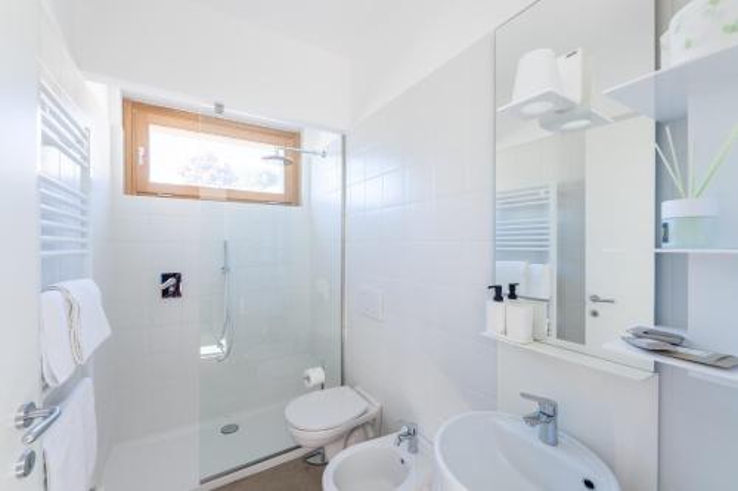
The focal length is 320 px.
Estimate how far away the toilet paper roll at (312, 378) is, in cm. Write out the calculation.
Endpoints: (303, 377), (325, 377)
Real span ≈ 14.8 cm
Apparent span = 325 - 303 = 22 px
Distance from the camera = focal length · real span / apparent span = 320 · 14.8 / 22 = 215.3 cm
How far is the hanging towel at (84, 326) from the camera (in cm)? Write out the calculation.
Endpoints: (59, 282), (85, 362)
Real span ≈ 28.7 cm
Apparent span = √((85 - 59)² + (362 - 282)²) = 84 px
Distance from the camera = focal length · real span / apparent span = 320 · 28.7 / 84 = 109.3 cm
